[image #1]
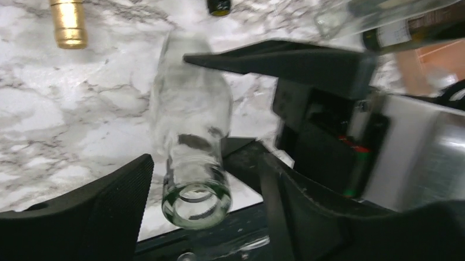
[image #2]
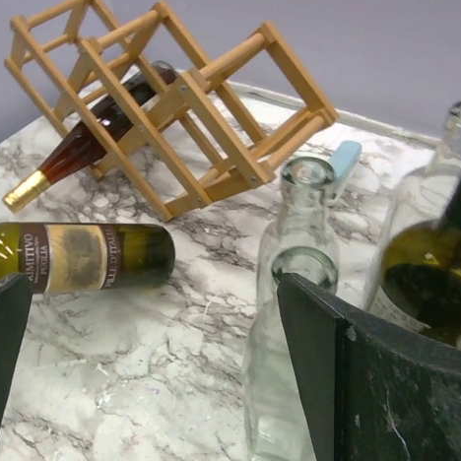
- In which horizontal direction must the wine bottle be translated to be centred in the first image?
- Left.
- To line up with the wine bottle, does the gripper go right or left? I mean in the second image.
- Left.
